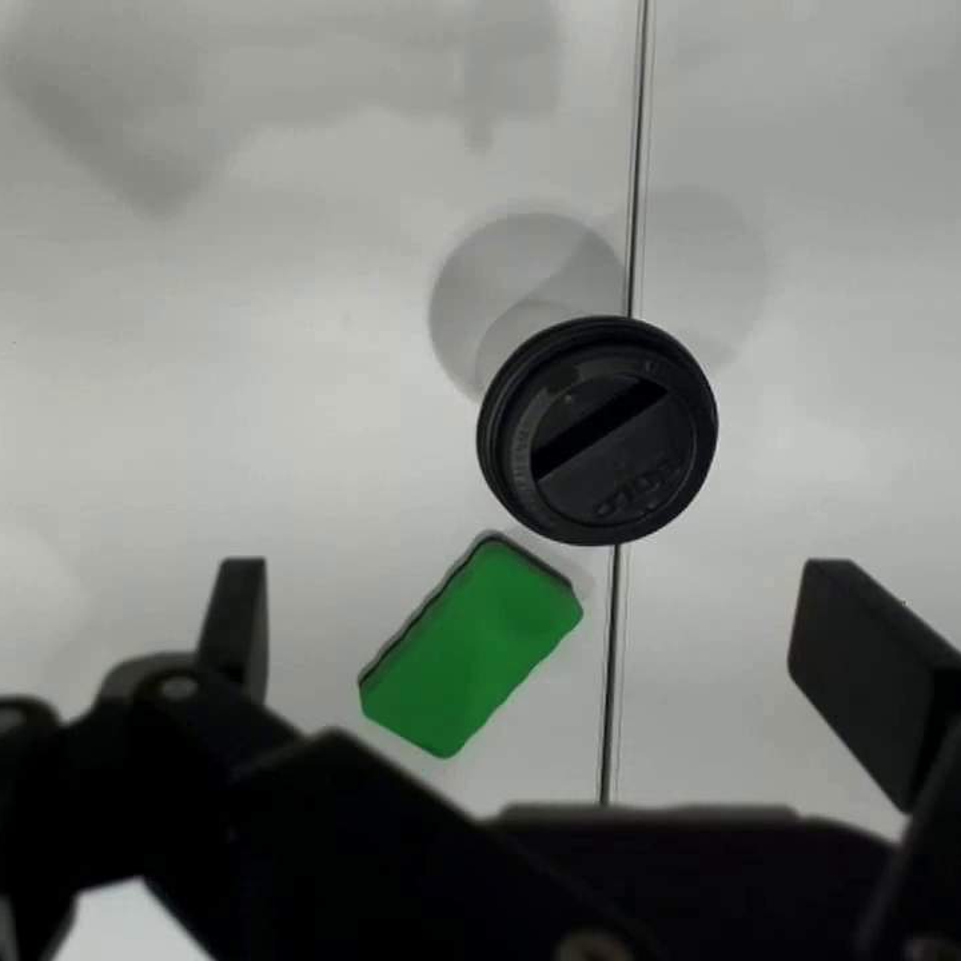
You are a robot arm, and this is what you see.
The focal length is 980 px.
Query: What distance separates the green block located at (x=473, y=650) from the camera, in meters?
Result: Around 0.438 m
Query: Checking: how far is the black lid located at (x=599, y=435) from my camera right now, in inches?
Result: Around 12.2 in
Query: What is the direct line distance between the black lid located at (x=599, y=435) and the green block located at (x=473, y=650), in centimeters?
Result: Around 15.8 cm
